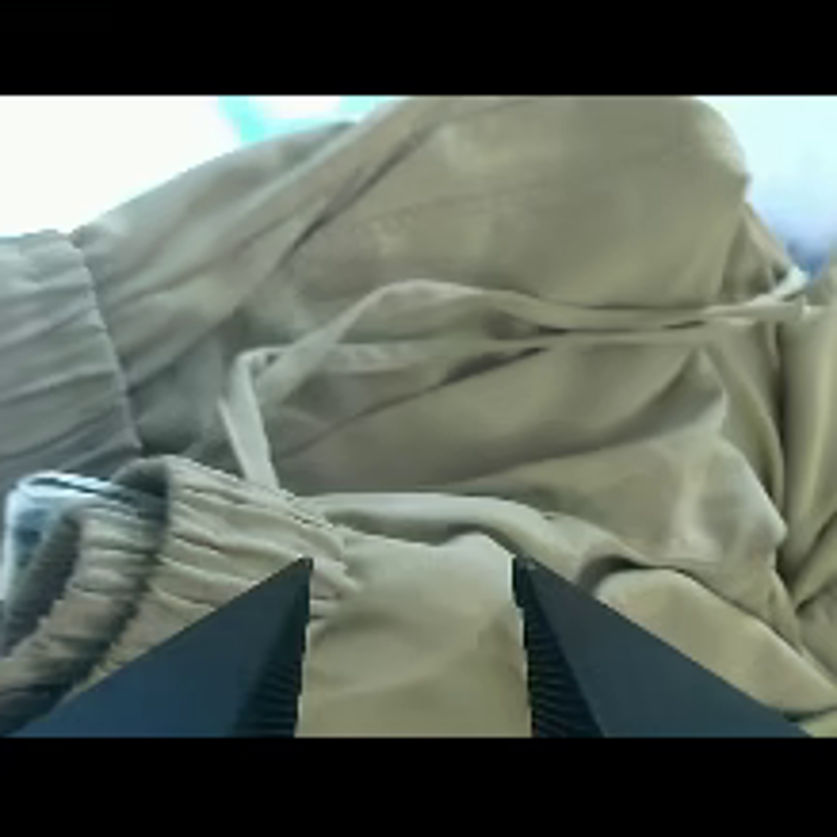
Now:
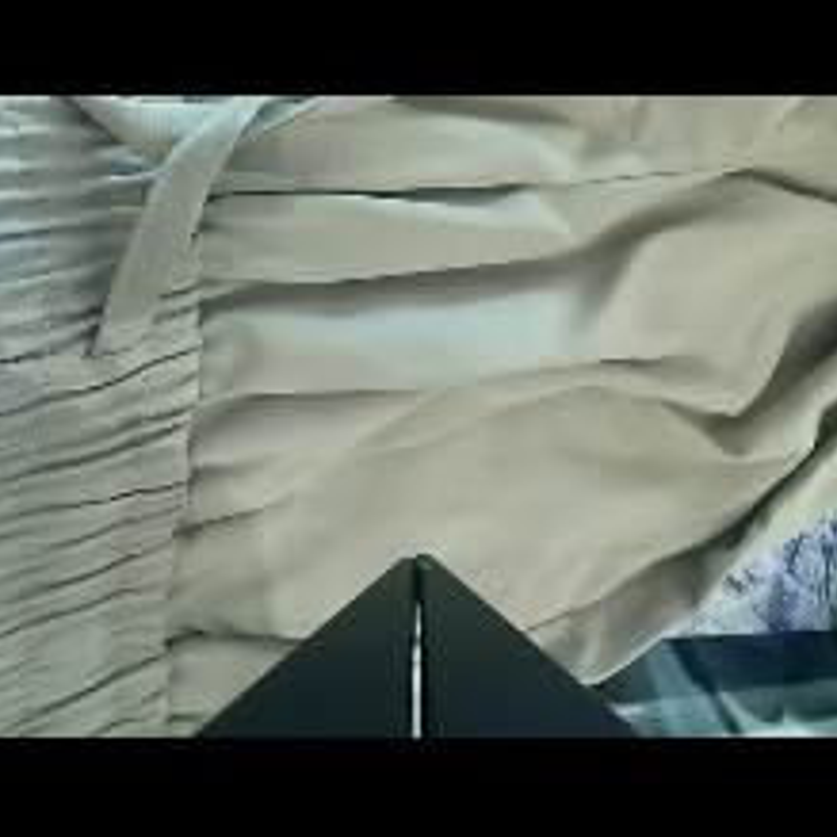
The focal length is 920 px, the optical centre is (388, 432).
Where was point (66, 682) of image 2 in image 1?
out of view
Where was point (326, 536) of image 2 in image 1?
out of view
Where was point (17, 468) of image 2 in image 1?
out of view
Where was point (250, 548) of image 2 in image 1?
out of view
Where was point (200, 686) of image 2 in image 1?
out of view
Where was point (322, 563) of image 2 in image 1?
out of view
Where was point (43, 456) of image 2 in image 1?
out of view
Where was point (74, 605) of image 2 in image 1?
out of view
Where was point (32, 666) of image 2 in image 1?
out of view
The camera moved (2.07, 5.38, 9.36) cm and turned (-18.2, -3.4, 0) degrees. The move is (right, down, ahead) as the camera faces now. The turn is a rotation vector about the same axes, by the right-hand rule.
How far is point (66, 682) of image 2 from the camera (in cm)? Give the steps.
Same point in image 1: out of view, so can't triangulate
Estimated depth ≈ 24.5 cm
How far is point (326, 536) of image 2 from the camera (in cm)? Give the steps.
Same point in image 1: out of view, so can't triangulate
Estimated depth ≈ 30.2 cm
